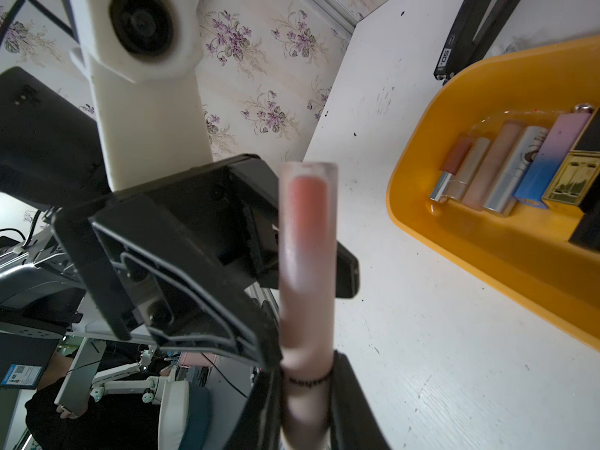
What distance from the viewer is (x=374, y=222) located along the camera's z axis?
38.5 centimetres

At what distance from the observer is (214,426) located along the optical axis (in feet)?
2.306

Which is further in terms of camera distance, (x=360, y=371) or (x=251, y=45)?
(x=251, y=45)

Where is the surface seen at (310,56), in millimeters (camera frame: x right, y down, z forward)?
(32, -462, 740)

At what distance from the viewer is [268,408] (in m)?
0.069

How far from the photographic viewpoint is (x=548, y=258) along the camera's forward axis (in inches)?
7.82

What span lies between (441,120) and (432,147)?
2.7 cm

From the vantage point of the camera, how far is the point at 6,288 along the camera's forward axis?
0.906 feet

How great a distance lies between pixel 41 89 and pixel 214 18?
0.653 meters

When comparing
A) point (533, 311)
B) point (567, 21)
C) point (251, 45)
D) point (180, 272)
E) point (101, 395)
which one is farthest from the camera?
point (101, 395)

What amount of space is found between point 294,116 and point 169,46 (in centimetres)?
70.0

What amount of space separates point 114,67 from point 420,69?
0.440m

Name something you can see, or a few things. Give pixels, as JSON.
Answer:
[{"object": "lipstick", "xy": [305, 234]}]

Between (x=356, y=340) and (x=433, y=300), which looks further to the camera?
(x=356, y=340)

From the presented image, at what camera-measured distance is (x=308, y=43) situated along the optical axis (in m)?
0.728

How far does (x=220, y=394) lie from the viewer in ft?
2.413

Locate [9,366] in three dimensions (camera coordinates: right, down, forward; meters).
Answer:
(-0.791, 0.359, 0.694)

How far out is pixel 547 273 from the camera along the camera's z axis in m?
0.196
